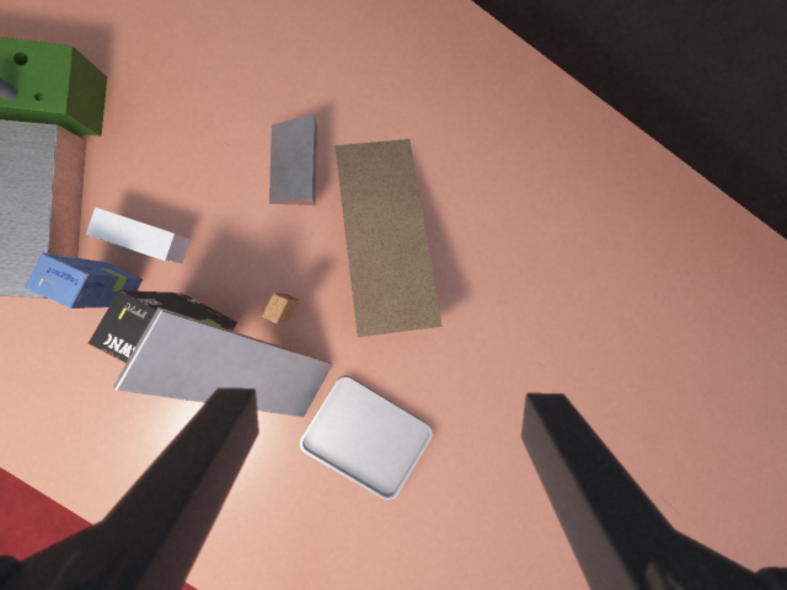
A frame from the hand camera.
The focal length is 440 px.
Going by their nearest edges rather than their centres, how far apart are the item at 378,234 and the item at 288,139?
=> 0.7 inches.
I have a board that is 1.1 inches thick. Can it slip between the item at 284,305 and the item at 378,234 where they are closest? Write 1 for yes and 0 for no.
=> 1
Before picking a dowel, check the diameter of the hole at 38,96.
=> 0.3 inches.
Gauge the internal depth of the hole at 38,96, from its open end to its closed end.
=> 0.2 inches.
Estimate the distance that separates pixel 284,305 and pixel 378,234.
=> 4.3 inches.
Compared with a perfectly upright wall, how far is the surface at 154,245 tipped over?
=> 90°.
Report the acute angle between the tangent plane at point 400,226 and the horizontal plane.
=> 16°.
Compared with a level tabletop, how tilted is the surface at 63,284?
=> 0°.
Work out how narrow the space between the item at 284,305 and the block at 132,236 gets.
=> 3.9 inches.
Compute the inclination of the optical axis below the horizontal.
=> 85°.
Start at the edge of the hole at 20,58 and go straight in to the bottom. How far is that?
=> 0.5 inches.
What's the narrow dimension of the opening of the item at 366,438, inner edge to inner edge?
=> 3.0 inches.
